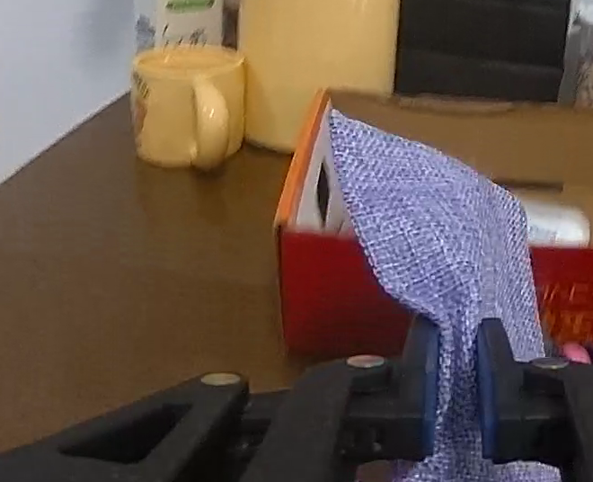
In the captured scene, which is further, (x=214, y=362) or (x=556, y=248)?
(x=214, y=362)

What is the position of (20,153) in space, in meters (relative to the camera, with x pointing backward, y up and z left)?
(-0.944, 0.117, 0.421)

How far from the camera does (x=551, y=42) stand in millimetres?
605

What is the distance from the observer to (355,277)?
29.9 centimetres

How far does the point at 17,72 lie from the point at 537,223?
31.17 inches

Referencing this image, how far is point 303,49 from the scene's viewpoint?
523 mm

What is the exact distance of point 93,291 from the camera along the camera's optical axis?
0.376m

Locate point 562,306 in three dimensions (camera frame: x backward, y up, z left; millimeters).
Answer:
(-293, -32, -122)

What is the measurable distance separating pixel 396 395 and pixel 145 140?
47.0 centimetres

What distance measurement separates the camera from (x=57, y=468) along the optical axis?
0.243ft

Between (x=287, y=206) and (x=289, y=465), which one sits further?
(x=287, y=206)

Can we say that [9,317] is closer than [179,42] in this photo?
Yes

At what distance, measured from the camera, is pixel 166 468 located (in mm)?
77

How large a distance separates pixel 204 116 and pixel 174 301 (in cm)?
16.5

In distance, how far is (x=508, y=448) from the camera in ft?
0.300

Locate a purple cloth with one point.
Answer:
(438,241)

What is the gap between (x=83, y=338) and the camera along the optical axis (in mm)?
337

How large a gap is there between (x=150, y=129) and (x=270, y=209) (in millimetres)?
136
